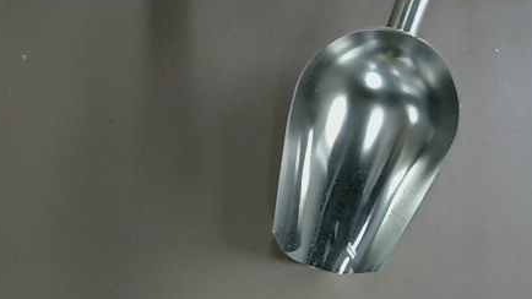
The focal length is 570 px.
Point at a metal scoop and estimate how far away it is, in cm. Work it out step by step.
Location: (368, 155)
Edge pixels: (315, 55), (456, 91)
Size in pixels = sqrt((456 - 315)^2 + (91 - 55)^2) = 146 px
Actual size ≈ 8.4 cm
Depth = focal length * actual size / size in pixels = 570 * 8.4 / 146 = 32.8 cm
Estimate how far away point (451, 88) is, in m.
0.327
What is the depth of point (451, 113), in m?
0.328
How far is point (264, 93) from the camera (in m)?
0.358
